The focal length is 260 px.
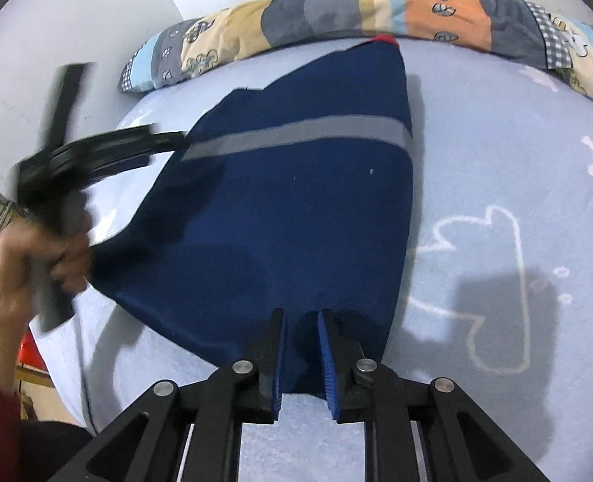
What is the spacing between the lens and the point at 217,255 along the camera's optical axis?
0.182 metres

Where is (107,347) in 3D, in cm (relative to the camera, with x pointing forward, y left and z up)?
(21.1, 20.5, -11.3)

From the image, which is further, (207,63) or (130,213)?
(207,63)

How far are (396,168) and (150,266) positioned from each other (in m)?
0.206

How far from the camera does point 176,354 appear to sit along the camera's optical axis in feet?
0.604

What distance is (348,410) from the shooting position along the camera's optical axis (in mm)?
62

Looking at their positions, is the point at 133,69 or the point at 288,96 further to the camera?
the point at 133,69

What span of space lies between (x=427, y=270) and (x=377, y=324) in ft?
0.191

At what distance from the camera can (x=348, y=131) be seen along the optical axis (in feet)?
0.599

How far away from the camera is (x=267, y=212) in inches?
7.14

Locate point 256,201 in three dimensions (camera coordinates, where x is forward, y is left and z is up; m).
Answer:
(0.189, 0.029, 0.029)

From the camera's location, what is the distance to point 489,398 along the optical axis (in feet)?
0.344

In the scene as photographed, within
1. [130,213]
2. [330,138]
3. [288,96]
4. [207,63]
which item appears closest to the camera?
[330,138]

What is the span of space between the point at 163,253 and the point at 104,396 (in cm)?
17.7

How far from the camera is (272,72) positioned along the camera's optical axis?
424mm

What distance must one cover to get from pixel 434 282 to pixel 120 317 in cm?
29.4

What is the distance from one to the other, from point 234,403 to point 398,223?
137mm

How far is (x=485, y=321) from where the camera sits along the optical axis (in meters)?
0.131

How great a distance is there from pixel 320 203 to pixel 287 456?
0.169 m

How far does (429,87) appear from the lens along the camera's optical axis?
0.270 m

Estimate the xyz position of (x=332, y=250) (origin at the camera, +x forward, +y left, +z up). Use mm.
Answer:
(153, -21, -6)

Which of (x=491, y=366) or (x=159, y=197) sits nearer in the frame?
(x=491, y=366)

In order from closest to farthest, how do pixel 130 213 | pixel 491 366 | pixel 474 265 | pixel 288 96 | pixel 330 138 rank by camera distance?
1. pixel 491 366
2. pixel 474 265
3. pixel 330 138
4. pixel 288 96
5. pixel 130 213
